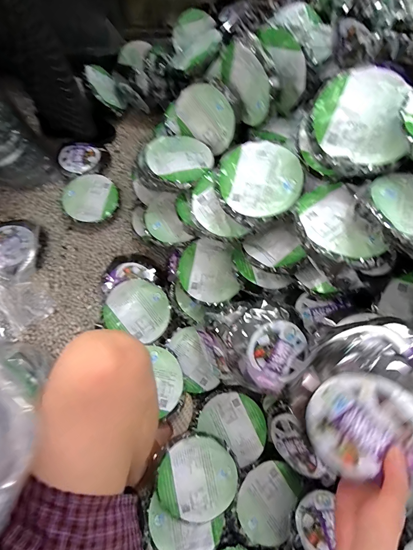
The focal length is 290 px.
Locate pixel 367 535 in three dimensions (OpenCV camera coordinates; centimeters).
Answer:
(16.6, 26.9, 30.7)

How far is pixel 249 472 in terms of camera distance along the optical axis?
24.27 inches

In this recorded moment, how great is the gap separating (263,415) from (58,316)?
1.874ft

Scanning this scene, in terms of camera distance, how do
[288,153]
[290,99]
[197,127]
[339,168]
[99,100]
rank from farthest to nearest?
[99,100] → [197,127] → [290,99] → [288,153] → [339,168]

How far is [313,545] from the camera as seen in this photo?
48.2 centimetres

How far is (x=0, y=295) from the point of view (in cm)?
77.5

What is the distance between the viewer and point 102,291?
78.6 centimetres

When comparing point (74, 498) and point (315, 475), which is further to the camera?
point (315, 475)

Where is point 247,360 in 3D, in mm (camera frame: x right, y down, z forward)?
(71, 147, 507)

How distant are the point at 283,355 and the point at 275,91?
518 millimetres

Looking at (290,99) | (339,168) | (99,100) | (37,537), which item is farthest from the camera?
(99,100)

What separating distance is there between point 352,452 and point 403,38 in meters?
0.63

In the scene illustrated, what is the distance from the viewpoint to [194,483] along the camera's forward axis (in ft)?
1.87

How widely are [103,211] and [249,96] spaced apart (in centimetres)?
48.1

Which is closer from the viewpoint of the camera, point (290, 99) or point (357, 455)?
point (357, 455)

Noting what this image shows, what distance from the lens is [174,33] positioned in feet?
3.07

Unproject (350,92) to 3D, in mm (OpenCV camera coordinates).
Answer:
(224, -284, 452)

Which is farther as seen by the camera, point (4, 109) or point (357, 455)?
point (4, 109)

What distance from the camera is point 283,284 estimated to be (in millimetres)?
619

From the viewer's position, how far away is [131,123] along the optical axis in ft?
3.33

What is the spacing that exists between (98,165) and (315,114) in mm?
676

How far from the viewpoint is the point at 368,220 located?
1.354 ft

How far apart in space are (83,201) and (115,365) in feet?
2.15
